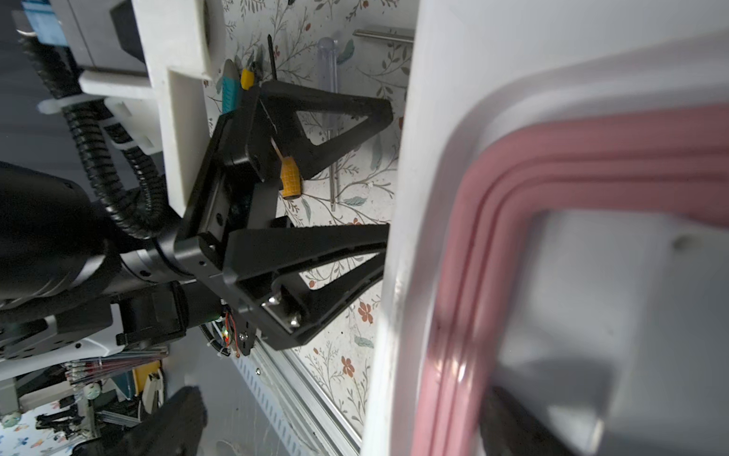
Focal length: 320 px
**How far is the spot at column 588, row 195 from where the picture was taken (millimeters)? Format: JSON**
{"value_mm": 71}

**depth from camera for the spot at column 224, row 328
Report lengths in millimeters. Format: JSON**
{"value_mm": 492}

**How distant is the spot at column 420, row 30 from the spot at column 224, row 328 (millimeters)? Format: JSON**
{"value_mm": 513}

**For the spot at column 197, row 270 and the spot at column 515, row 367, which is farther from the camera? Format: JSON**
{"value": "spot at column 197, row 270"}

